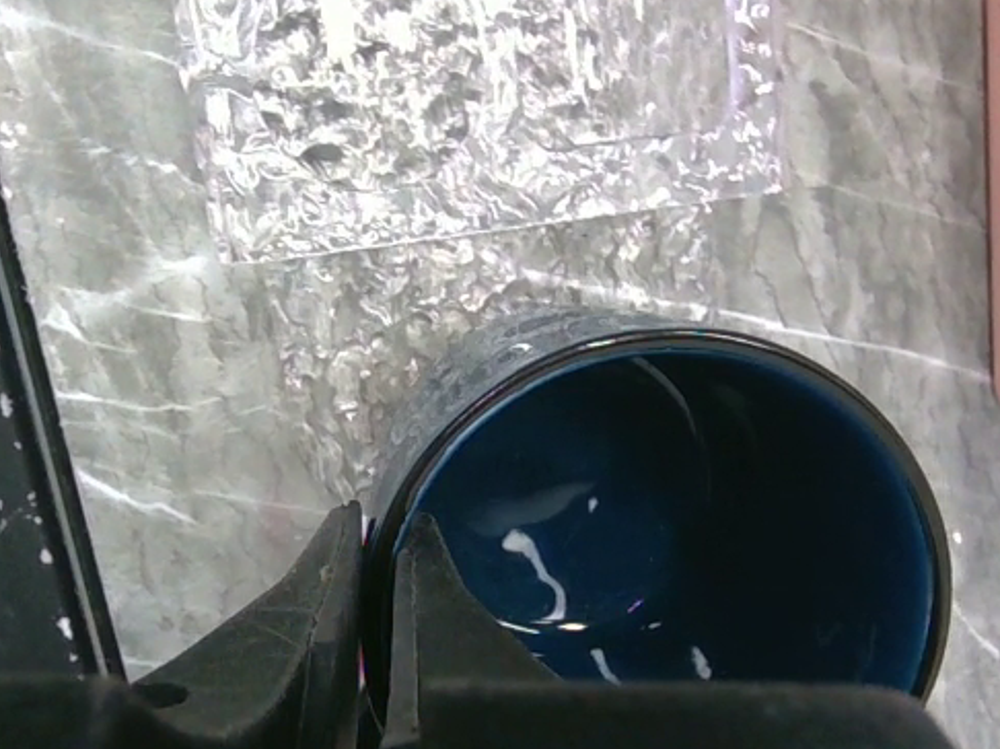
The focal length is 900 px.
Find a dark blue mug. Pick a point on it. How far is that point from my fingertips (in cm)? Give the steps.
Where the fingertips would meet: pixel (382, 534), depth ≈ 14.9 cm
Dark blue mug: pixel (671, 488), depth ≈ 19.9 cm
Forward = object depth - fingertip depth = 19.9 - 14.9 = 5.0 cm
Right of the fingertips ≈ 6.2 cm
Down from the fingertips ≈ -0.4 cm
Total distance = √(forward² + right² + down²) = √(5.0² + 6.2² + (-0.4)²) = 8.0 cm
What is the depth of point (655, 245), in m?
0.240
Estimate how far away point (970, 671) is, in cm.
28.6
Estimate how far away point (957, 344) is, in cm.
26.0
